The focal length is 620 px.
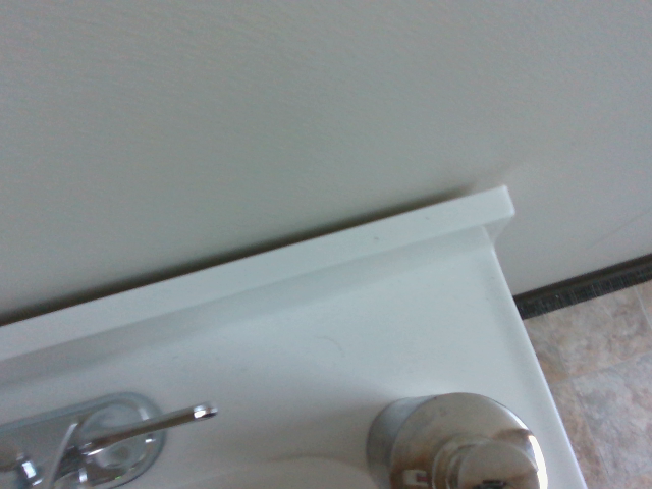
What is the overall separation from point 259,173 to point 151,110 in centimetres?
8.0

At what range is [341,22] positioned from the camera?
0.22 metres

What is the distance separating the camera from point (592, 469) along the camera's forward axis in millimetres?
1351

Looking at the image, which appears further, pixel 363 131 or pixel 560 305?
pixel 560 305

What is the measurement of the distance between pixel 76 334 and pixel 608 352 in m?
1.30

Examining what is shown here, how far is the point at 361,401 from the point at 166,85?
271mm

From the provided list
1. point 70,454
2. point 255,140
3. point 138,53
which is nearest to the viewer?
point 138,53

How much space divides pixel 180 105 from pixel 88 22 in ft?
0.18

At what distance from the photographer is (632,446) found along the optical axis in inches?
53.80

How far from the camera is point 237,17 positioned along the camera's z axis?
0.21m

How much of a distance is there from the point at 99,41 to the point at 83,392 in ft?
0.93

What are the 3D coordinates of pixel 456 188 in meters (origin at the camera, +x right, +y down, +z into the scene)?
(0.084, -0.032, 0.403)

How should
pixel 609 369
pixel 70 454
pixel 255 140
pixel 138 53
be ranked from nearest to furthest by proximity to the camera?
pixel 138 53 → pixel 255 140 → pixel 70 454 → pixel 609 369

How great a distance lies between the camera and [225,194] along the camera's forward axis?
31.7 centimetres

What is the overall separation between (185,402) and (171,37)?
277 millimetres

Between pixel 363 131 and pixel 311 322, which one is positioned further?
pixel 311 322

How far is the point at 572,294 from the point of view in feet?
4.60

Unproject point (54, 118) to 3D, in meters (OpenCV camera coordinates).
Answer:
(-0.098, -0.043, 0.223)

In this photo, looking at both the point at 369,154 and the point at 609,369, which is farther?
the point at 609,369

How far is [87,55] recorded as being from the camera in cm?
20.1

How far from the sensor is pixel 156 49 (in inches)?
8.22

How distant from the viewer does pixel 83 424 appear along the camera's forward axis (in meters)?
0.39

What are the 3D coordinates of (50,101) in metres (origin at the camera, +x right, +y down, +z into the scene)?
(-0.096, -0.048, 0.216)
